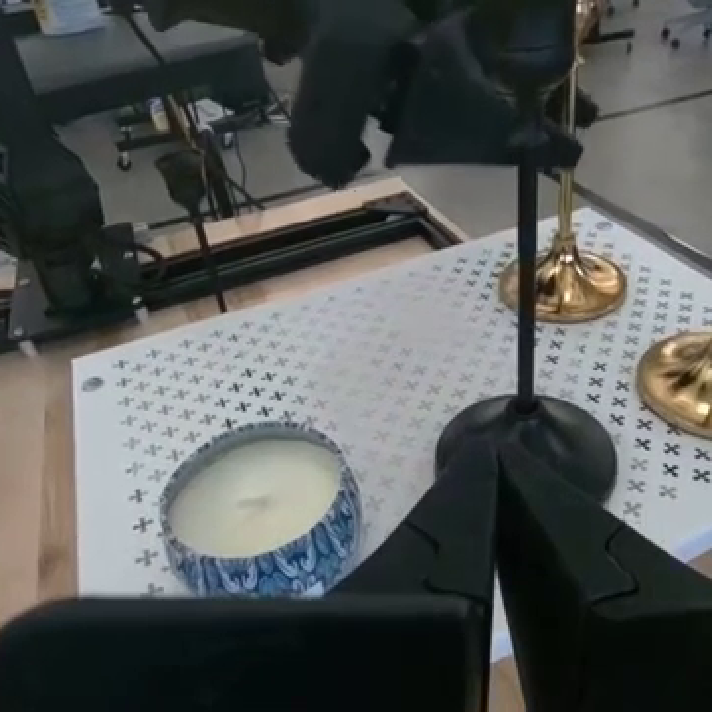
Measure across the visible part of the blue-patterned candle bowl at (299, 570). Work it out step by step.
Real size ~ 6.2 cm
Opposite edges: (161, 509), (358, 509)
Apparent size = 358 - 161 = 197 px
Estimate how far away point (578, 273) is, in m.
0.331
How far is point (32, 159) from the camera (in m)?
0.544
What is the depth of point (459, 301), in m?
0.341
